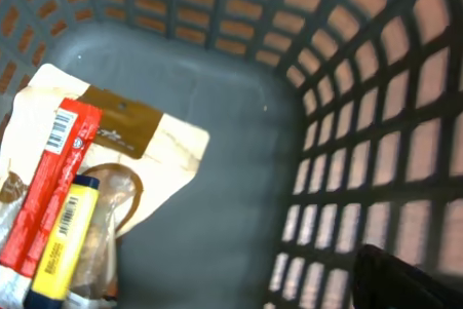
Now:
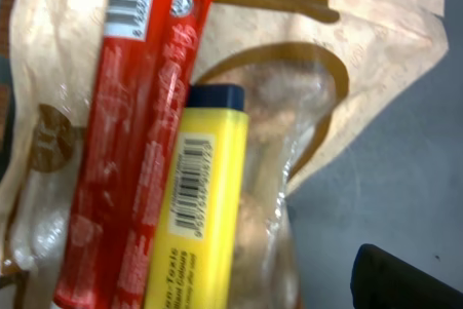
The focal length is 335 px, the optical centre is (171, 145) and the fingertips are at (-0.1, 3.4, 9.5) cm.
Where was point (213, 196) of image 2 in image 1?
[75, 221]
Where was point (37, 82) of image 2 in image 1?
[11, 161]
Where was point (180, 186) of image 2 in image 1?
[63, 216]
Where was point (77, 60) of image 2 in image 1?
[31, 156]
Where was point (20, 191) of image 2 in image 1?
out of view
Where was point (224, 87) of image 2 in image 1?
[89, 178]
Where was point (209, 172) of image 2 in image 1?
[75, 211]
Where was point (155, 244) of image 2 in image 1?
[48, 239]
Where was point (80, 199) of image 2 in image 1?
[19, 216]
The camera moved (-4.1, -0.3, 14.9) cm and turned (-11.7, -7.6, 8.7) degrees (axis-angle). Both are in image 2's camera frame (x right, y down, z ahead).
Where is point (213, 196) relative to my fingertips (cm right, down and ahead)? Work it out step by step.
Match in image 1: (75, 221)
Lens distortion: small
Without the rotation = (75, 221) rotated by (11.7, 7.6, -8.7) degrees = (130, 160)
Disparity in x = 130 - 213 = -83 px
Pixels from centre = 130 - 171 = -41 px
Depth = (focal length · move right - pixels from centre · move ahead) / disparity = (335 · (-4.1) - (-41) · 14.9) / (-83) = (-1373.5 - (-610.9)) / (-83) = -762.6 / (-83) = 9.2 cm
Right of the camera = (x - centre x) · depth / focal length = (213 - 171) · 9.2 / 335 = 1.2 cm
Down from the camera = (y - centre y) · depth / focal length = (196 - 145) · 9.2 / 335 = 1.4 cm
From the fingertips = (right, down, depth) - fingertips = (1.2, 1.4, 9.2) - (-0.1, 3.4, 9.5) = (1.3, -2.0, -0.3) cm
Between the fingers? no
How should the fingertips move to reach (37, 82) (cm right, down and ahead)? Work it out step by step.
Match in image 1: (11, 161)
Lens distortion: small
Without the rotation = (11, 161) rotated by (11.7, 7.6, -8.7) degrees = (61, 113)
Disparity in y = 113 - 82 = 31 px
Pixels from centre = 113 - 145 = -32 px
Depth = (focal length · move down - pixels from centre · move ahead) / disparity = (335 · (-0.3) - (-32) · 14.9) / 31 = (-100.5 - (-476.8)) / 31 = 376.3 / 31 = 12.1 cm
Right of the camera = (x - centre x) · depth / focal length = (37 - 171) · 12.1 / 335 = -4.8 cm
Down from the camera = (y - centre y) · depth / focal length = (82 - 145) · 12.1 / 335 = -2.3 cm
From the fingertips = (right, down, depth) - fingertips = (-4.8, -2.3, 12.1) - (-0.1, 3.4, 9.5) = (-4.7, -5.7, 2.6) cm
Between the fingers? no
